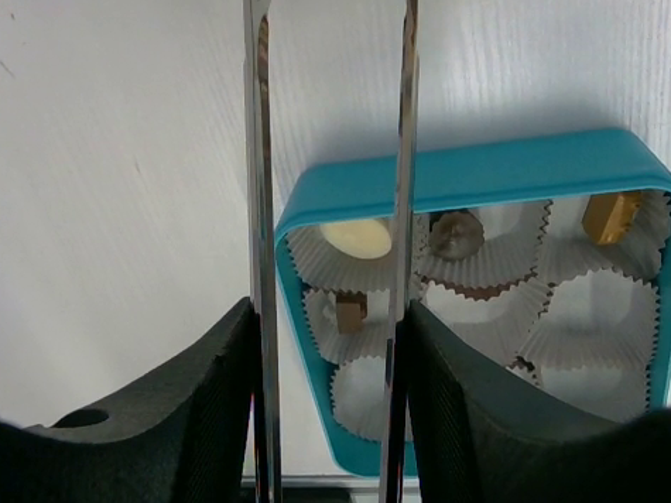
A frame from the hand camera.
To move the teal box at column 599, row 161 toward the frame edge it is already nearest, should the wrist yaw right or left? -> left
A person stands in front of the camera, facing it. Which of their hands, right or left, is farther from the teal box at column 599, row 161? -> right
